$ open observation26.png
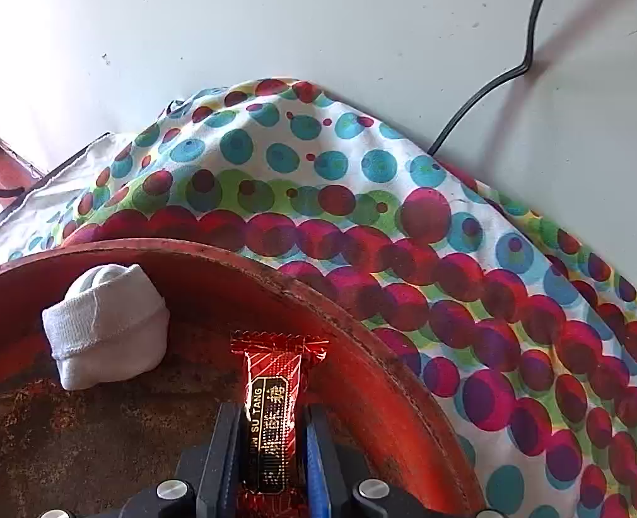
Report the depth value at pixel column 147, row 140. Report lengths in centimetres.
The camera is 29.9 cm from pixel column 147, row 140.
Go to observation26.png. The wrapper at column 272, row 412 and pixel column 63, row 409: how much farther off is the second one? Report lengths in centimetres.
Depth difference is 4.3 cm.
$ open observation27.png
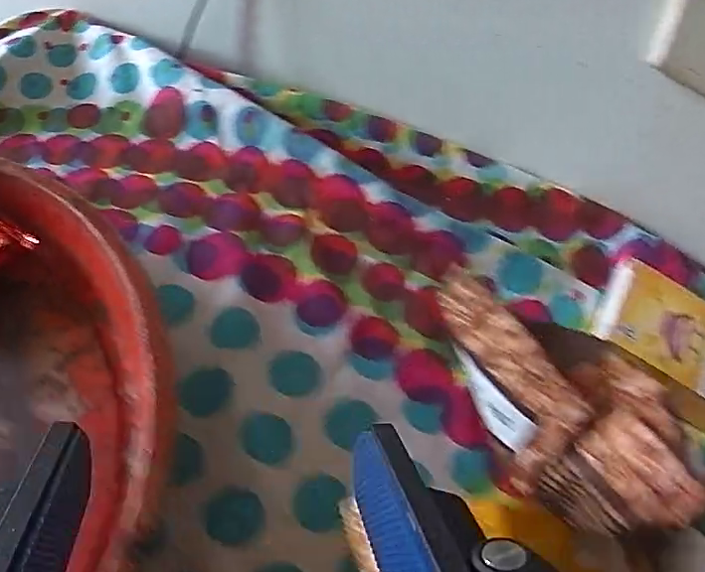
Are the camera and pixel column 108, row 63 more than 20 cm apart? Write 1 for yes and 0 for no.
1
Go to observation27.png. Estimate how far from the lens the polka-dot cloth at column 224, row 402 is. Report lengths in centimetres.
Around 24.9 cm.
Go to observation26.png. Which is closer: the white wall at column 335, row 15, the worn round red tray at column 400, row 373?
Looks like the worn round red tray.
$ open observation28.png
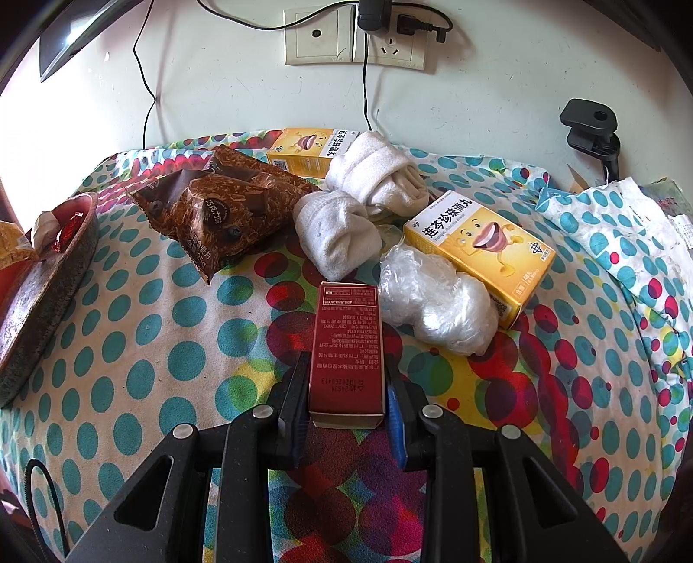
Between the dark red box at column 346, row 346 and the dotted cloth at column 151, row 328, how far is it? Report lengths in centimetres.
That's roughly 12.9 cm.
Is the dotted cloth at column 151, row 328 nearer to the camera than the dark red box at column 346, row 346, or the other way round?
The dark red box is closer to the camera.
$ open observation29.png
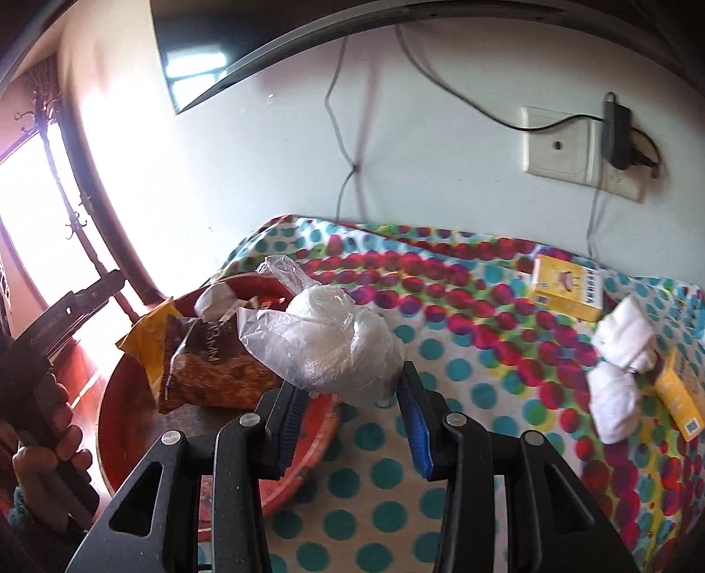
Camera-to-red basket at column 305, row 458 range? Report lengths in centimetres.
It's roughly 15.1 cm from the lens.
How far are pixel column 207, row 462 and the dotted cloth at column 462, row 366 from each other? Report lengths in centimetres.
It's about 21.7 cm.
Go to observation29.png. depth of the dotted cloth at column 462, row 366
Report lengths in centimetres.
About 22.4 cm from the camera.
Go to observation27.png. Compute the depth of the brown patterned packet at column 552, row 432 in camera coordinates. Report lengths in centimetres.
18.4 cm, roughly.
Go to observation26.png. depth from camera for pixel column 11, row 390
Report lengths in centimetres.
15.0 cm, roughly.
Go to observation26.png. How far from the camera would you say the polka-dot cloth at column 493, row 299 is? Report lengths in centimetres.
It's 21.8 cm away.
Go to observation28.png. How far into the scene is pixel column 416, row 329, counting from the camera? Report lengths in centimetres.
Somewhere near 12.7 cm.
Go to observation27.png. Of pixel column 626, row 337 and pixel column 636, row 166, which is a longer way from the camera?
The farther one is pixel column 636, row 166.
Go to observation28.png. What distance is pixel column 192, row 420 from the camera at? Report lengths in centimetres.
The depth is 10.5 cm.
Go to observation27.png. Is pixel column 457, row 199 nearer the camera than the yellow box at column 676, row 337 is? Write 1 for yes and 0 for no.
0
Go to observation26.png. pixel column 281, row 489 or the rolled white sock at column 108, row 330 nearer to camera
The nearer one is pixel column 281, row 489.
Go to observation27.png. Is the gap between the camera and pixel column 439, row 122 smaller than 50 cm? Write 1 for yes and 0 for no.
1
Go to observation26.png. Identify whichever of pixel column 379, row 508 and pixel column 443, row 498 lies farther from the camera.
Farther: pixel column 443, row 498
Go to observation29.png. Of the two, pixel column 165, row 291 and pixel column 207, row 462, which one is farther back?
Pixel column 165, row 291 is the farther one.
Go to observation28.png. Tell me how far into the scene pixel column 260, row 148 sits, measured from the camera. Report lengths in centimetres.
Its depth is about 31.0 cm.
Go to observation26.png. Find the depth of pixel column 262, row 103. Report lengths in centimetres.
Depth: 27.1 cm.
